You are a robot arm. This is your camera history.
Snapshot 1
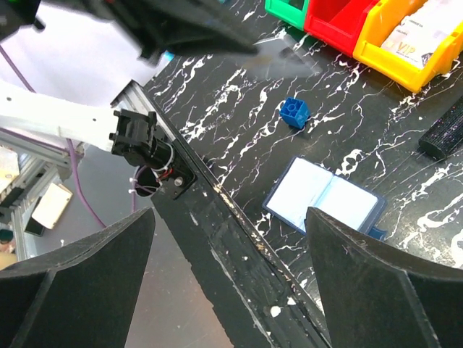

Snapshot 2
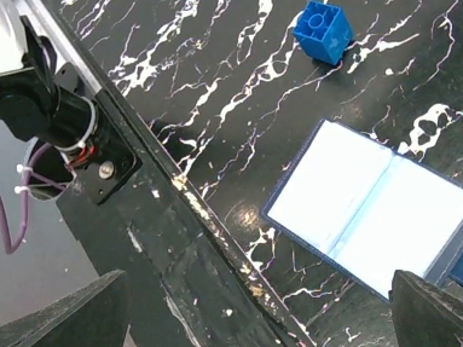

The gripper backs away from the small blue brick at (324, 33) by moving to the left.
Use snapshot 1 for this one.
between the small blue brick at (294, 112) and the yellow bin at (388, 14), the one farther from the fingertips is the yellow bin.
